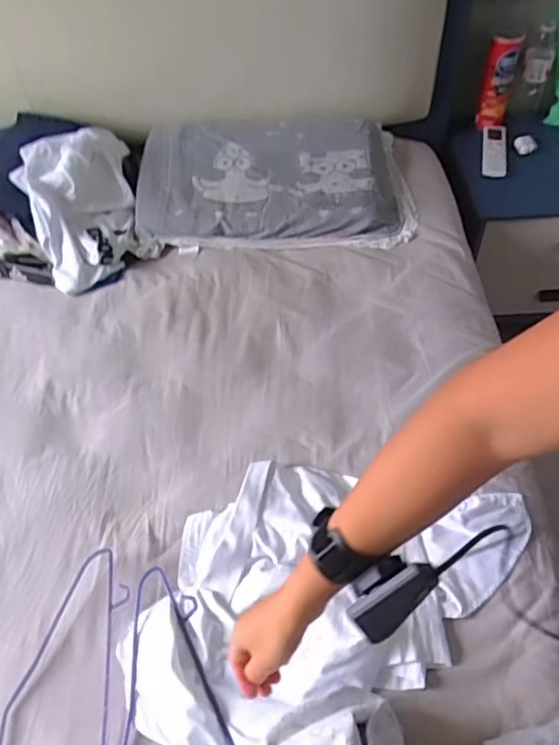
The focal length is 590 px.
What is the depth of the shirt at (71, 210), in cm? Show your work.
Endpoints: (73, 132), (73, 294)
Real size ≈ 32.4 cm
Apparent size = 294 - 132 = 162 px
Depth = focal length × real size / apparent size = 590 × 32.4 / 162 = 118.0 cm
